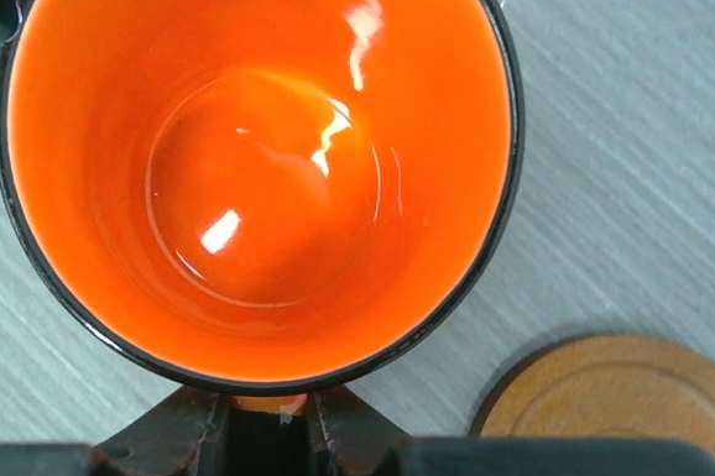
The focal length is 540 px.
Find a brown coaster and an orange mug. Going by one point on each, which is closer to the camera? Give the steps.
Brown coaster: pixel (611, 385), depth ~ 19.5 cm
Orange mug: pixel (257, 146), depth ~ 14.8 cm
Comparison: 14.8 < 19.5
Answer: orange mug
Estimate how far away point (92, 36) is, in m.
0.099
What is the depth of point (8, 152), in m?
0.087
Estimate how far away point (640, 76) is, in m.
0.207
